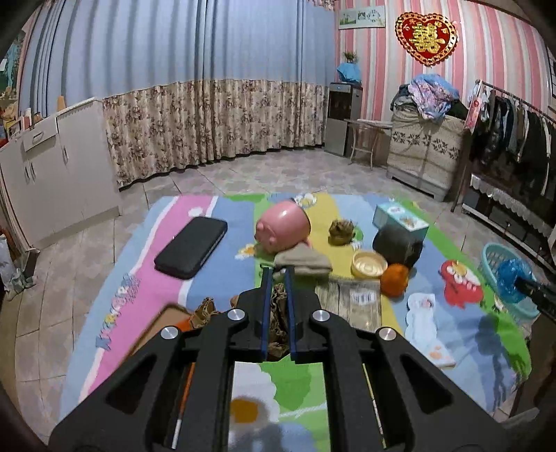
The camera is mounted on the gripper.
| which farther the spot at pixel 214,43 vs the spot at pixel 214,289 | spot at pixel 214,43 |
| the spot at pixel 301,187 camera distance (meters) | 1.80 |
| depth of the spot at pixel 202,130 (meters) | 2.04 |
